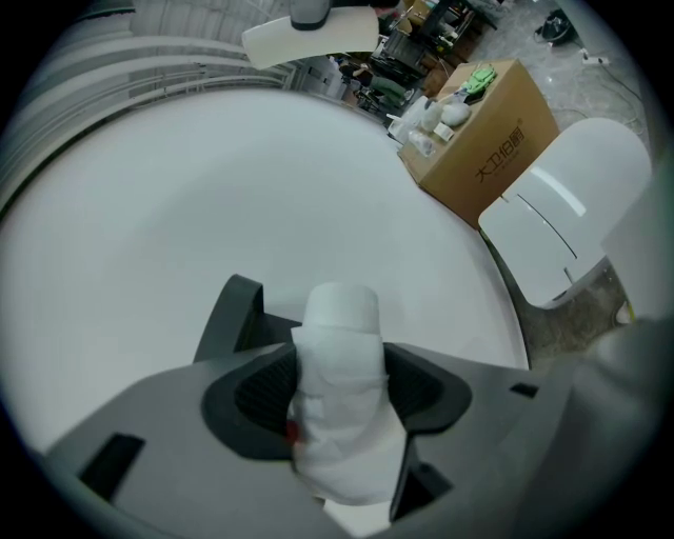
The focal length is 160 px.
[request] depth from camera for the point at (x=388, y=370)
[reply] approximately 80 millimeters
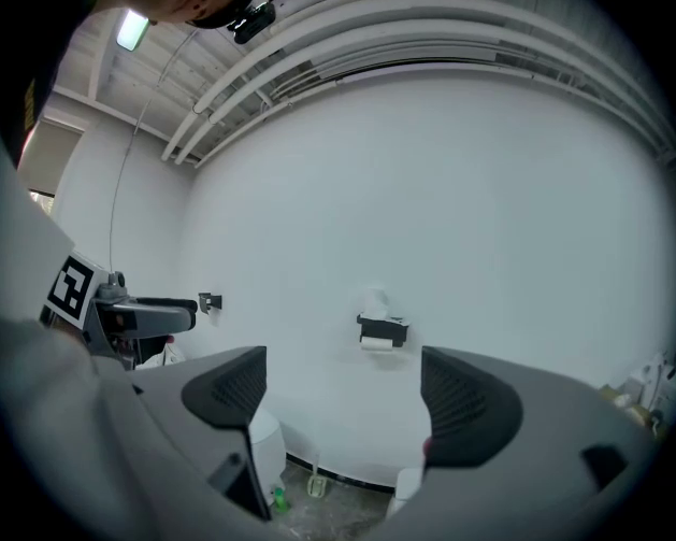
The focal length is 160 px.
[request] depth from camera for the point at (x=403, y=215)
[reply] approximately 556 millimeters
